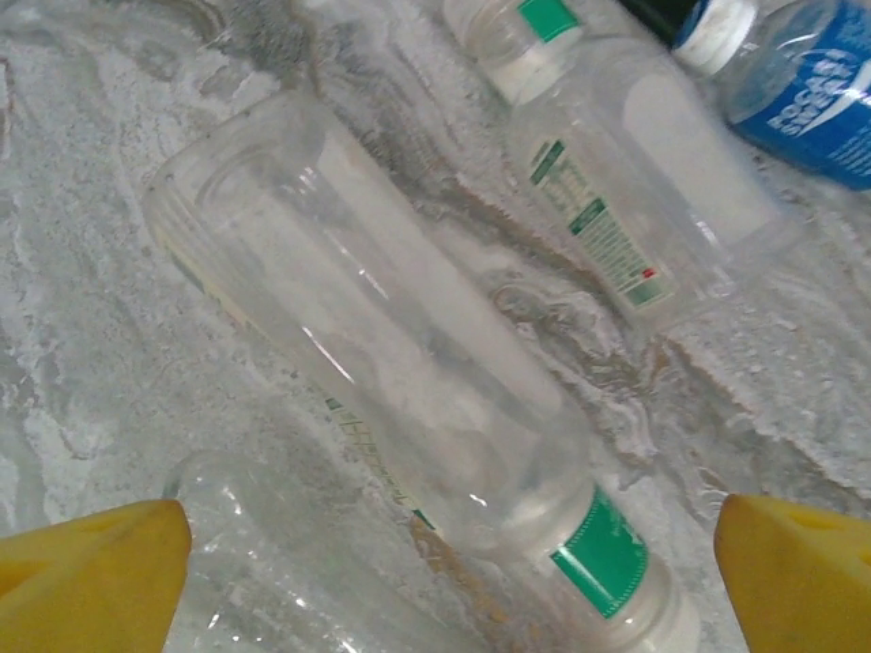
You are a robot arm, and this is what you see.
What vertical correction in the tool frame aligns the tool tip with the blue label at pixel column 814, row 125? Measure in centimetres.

5.2 centimetres up.

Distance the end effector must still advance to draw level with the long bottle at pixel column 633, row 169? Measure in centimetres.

Approximately 12.4 centimetres.

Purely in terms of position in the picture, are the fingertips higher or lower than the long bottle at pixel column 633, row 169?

Lower.

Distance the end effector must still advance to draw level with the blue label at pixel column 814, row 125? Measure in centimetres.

Approximately 17.8 centimetres.

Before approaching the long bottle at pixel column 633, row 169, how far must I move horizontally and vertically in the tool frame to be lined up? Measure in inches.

2.5 inches to the right, then 1.6 inches up.

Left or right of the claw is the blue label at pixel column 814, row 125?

Right.

